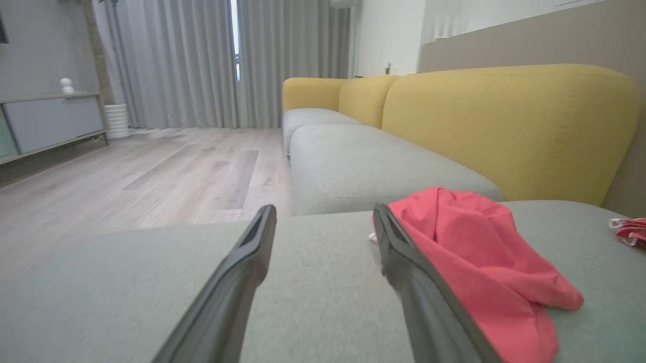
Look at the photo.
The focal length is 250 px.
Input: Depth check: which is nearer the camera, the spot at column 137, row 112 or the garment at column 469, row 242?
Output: the garment at column 469, row 242
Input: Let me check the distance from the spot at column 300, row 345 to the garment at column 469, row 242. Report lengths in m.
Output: roughly 0.19m
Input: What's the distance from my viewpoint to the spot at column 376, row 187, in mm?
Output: roughly 659mm
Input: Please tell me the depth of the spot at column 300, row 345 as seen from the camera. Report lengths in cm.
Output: roughly 21cm
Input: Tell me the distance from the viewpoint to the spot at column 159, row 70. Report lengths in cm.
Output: roughly 298cm
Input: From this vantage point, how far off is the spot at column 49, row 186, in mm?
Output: roughly 1399mm
